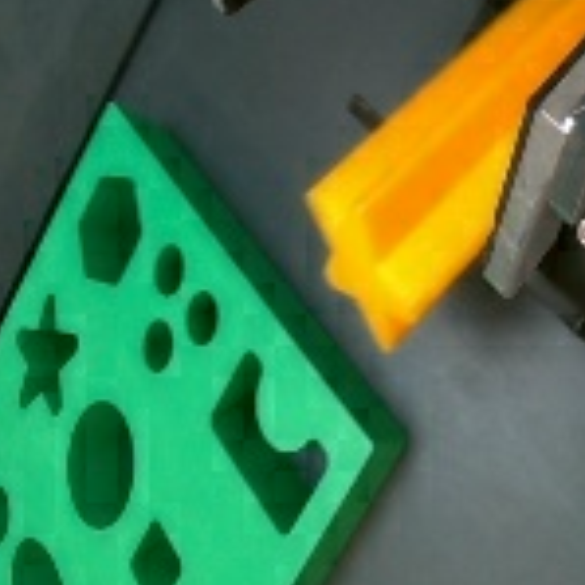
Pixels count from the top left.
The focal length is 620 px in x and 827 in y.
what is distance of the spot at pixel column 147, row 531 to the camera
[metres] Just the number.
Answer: 0.34
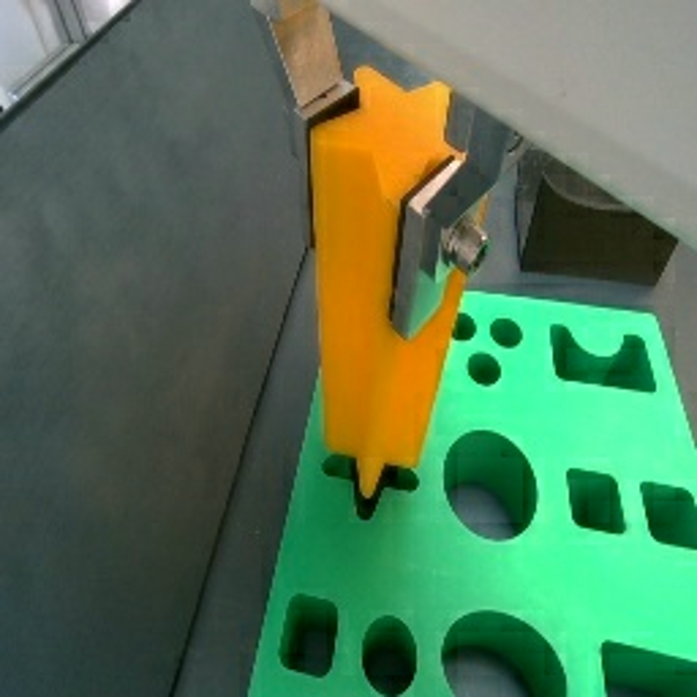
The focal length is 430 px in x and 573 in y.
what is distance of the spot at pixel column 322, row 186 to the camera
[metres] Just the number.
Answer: 0.13
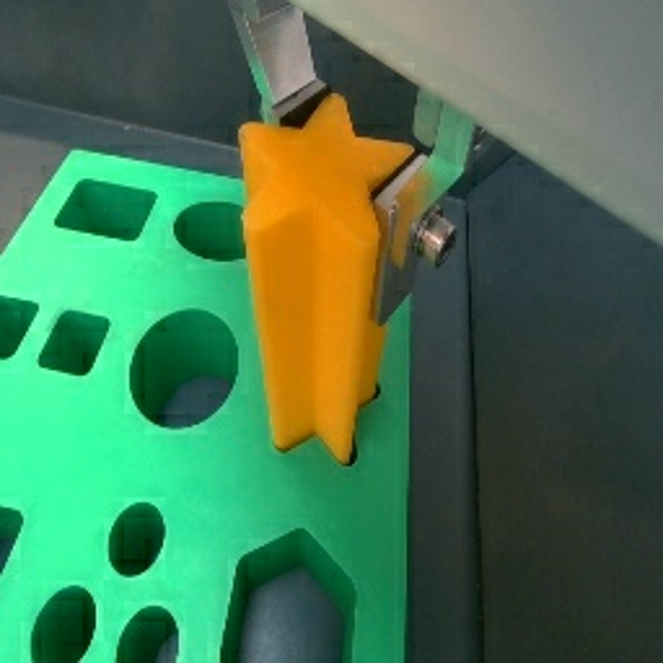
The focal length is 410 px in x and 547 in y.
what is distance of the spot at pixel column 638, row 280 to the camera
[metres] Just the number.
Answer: 0.21
